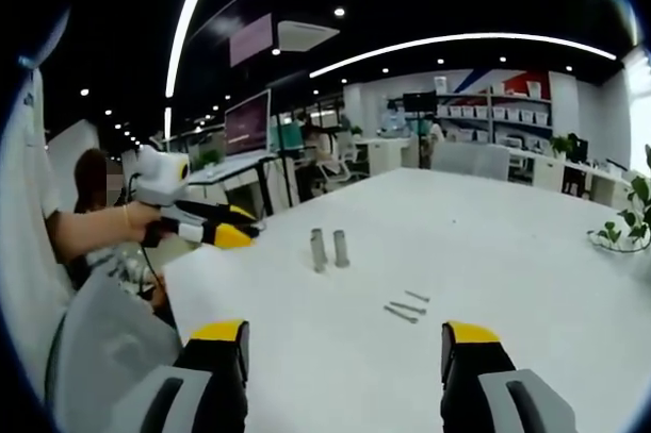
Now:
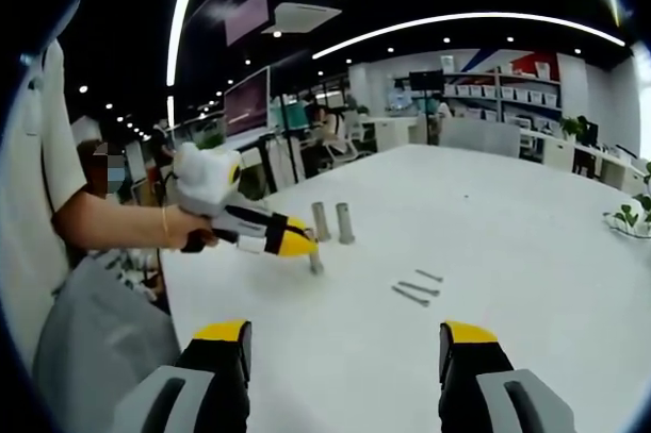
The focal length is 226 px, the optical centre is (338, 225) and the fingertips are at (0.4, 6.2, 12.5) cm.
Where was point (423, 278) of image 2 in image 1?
[411, 298]
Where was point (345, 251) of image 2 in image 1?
[340, 274]
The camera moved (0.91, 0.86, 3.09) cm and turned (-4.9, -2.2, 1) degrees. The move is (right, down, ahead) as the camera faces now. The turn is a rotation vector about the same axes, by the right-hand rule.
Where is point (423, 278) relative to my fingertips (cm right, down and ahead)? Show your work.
In image 1: (411, 298)
Lens distortion: small
Corrected for the turn = (411, 298) rotated by (4.9, 2.2, -1) degrees = (420, 277)
Disparity in x = 420 - 423 = -3 px, too small to triangulate
Depth by eye ≈ 26.6 cm
Right of the camera ≈ 10.7 cm
Down from the camera ≈ 6.7 cm
Offset = (right, down, depth) - fingertips = (10.7, 6.7, 26.6) - (0.4, 6.2, 12.5) = (10.3, 0.5, 14.1) cm
If I closed now, would that point be between the fingertips? no
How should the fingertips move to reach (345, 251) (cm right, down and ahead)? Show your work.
In image 1: (340, 274)
Lens distortion: small
Corrected for the turn = (340, 274) rotated by (4.9, 2.2, -1) degrees = (349, 254)
Disparity in x = 349 - 345 = 4 px, too small to triangulate
Depth by eye ≈ 34.5 cm
Right of the camera = (x - centre x) × depth / focal length = (345 - 338) × 34.5 / 226 = 1.1 cm
Down from the camera = (y - centre y) × depth / focal length = (251 - 225) × 34.5 / 226 = 4.0 cm
Offset = (right, down, depth) - fingertips = (1.1, 4.0, 34.5) - (0.4, 6.2, 12.5) = (0.7, -2.2, 22.0) cm
If I closed now, would that point be between the fingertips? no
